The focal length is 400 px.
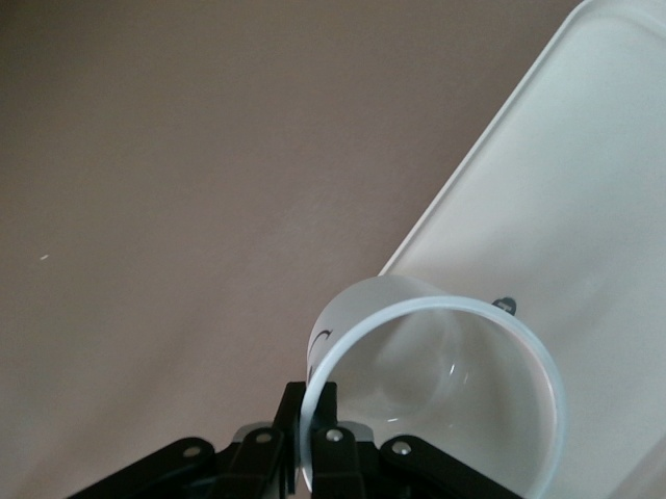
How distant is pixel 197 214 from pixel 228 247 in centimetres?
3.4

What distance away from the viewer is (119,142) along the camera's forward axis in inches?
11.82

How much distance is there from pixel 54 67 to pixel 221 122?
0.14 meters

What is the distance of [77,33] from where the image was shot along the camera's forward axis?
0.30 meters

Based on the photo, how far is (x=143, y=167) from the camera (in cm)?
29.8

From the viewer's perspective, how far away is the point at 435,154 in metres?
0.26

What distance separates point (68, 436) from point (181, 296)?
0.15m

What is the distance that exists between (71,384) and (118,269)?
10.1 centimetres

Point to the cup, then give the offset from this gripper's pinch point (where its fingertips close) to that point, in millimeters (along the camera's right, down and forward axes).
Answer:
(437, 395), offset (72, 25, 82)

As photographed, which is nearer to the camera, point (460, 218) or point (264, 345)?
point (460, 218)

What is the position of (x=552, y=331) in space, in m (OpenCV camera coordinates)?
(0.137, 0.049, 0.254)

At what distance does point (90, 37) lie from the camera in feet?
0.99

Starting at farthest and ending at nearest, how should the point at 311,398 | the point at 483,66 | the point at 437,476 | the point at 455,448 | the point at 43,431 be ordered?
the point at 43,431 → the point at 483,66 → the point at 455,448 → the point at 311,398 → the point at 437,476

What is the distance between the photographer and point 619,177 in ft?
0.81

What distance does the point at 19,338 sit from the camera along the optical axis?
0.32 metres

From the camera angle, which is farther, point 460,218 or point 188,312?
point 188,312

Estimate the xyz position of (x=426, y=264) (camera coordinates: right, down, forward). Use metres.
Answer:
(0.059, 0.007, 0.265)

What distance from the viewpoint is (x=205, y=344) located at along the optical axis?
296mm
